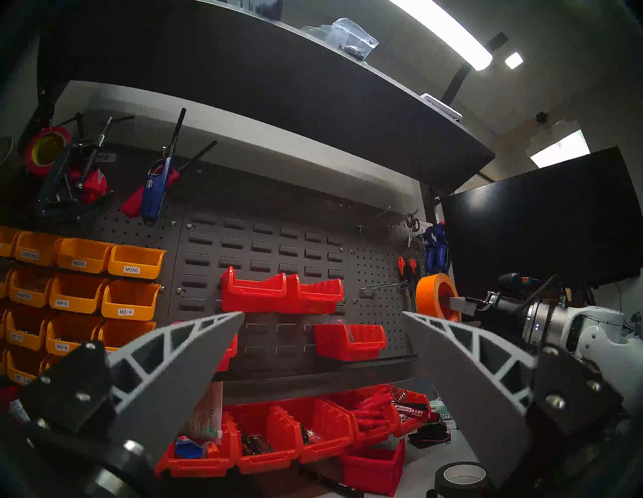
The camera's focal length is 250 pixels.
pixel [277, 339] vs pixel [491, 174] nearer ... Pixel [277, 339].
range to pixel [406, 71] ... 164.6 cm.
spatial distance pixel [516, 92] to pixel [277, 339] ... 271.8 cm.
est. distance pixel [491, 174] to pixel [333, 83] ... 104.0 cm.
